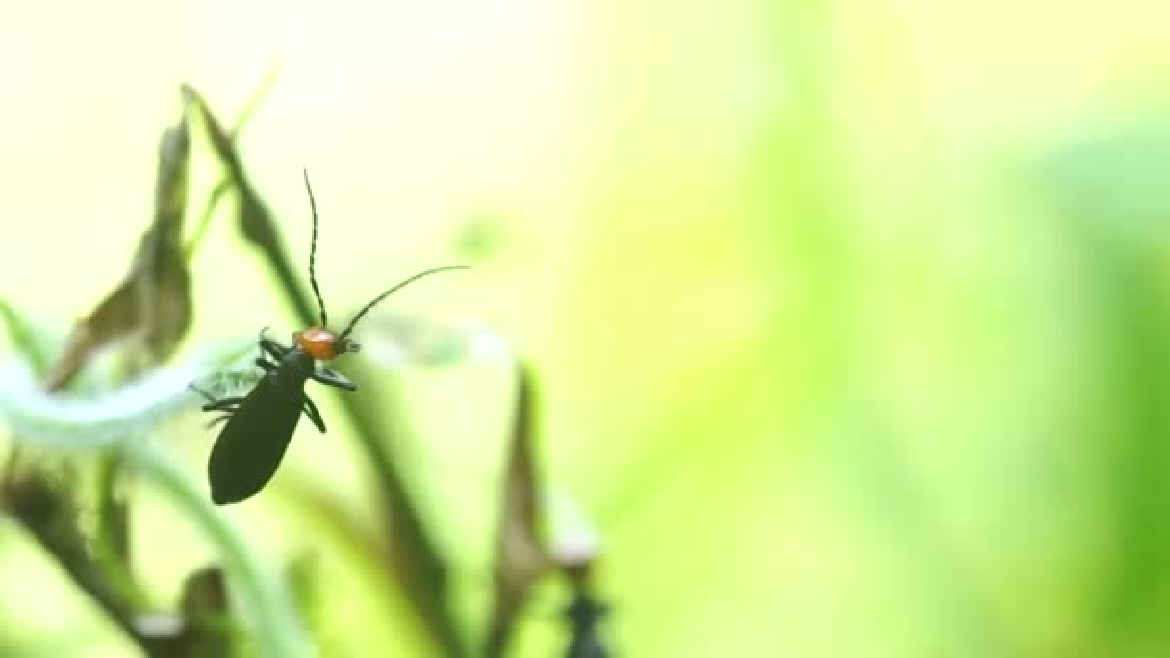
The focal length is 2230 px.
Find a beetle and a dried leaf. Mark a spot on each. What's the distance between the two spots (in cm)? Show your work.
Beetle: pixel (281, 393), depth ≈ 16.6 cm
Dried leaf: pixel (147, 278), depth ≈ 15.8 cm
Gap in the image plane ≈ 1.2 cm
Depth gap = 16.6 - 15.8 = 0.8 cm
Straight-line distance = √(gap in the image plane² + depth gap²) = √(1.2² + 0.8²) = 1.4 cm
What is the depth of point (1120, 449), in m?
0.23
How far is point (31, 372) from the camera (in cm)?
16.0
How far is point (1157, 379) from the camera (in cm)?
22.5
